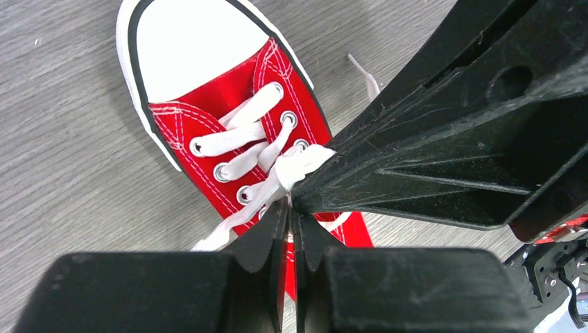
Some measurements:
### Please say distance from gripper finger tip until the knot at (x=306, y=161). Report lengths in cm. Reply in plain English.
The gap between the jaw tips and the knot at (x=306, y=161) is about 4.6cm.

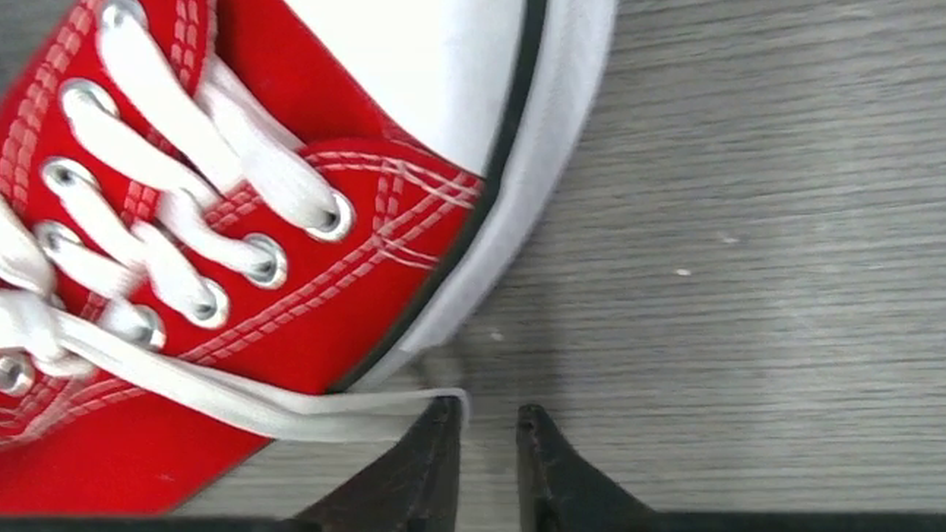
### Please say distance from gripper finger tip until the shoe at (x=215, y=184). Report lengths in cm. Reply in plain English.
The gap between the jaw tips and the shoe at (x=215, y=184) is about 7.6cm.

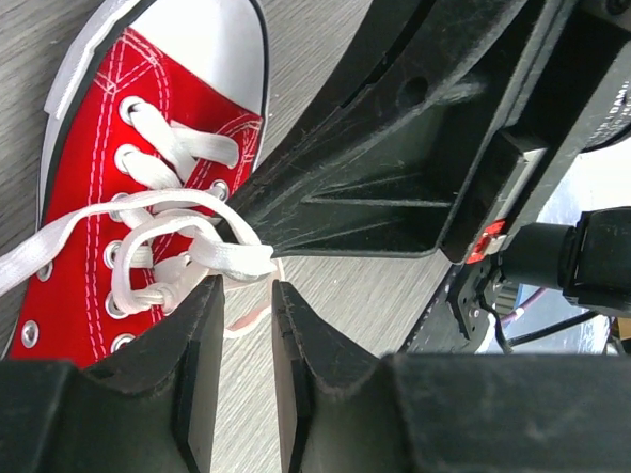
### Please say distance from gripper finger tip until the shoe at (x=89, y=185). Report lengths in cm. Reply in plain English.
The gap between the jaw tips and the shoe at (x=89, y=185) is about 5.8cm.

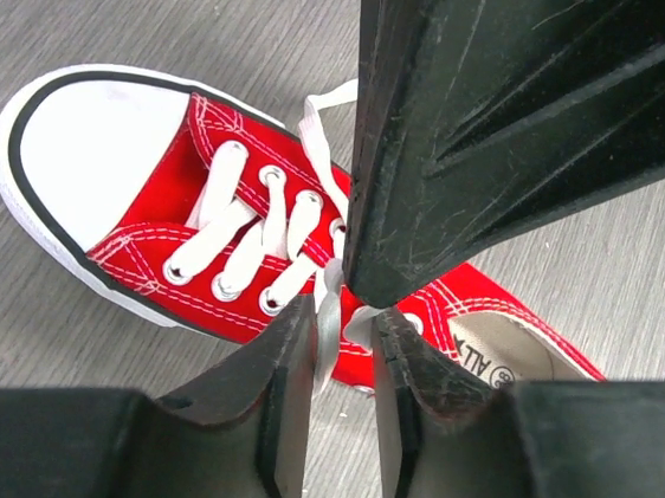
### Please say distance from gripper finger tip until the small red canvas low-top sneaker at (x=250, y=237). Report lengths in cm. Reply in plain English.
The gap between the jaw tips and the small red canvas low-top sneaker at (x=250, y=237) is about 4.4cm.

